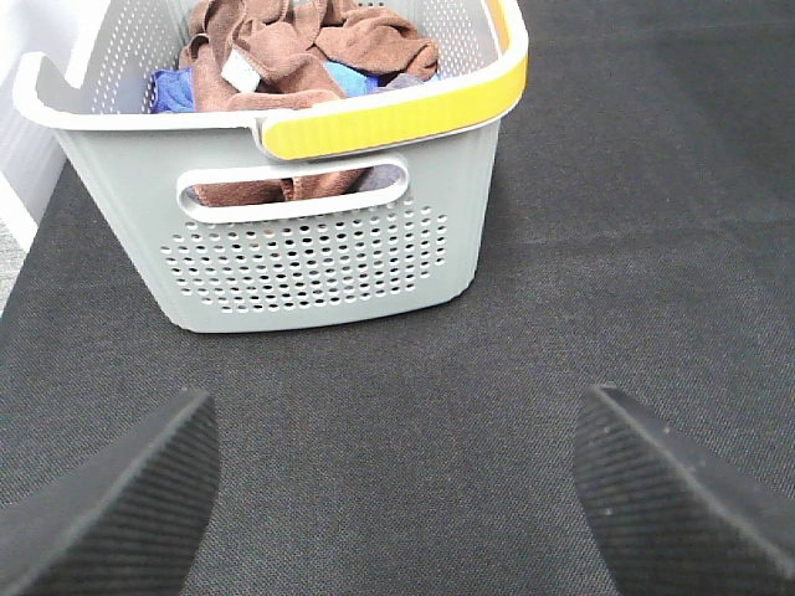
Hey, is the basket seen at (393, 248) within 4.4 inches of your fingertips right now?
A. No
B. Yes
A. No
